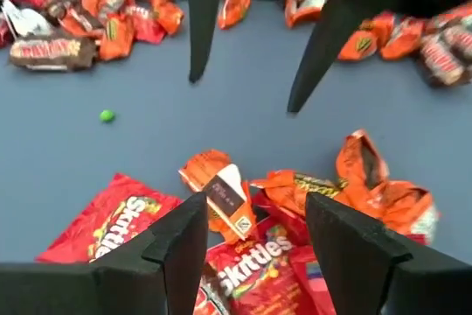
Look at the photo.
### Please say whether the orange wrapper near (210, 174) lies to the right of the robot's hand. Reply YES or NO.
NO

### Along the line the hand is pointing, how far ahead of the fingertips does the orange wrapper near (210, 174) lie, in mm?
86

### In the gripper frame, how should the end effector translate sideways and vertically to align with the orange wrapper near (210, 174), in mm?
25 left; 21 down

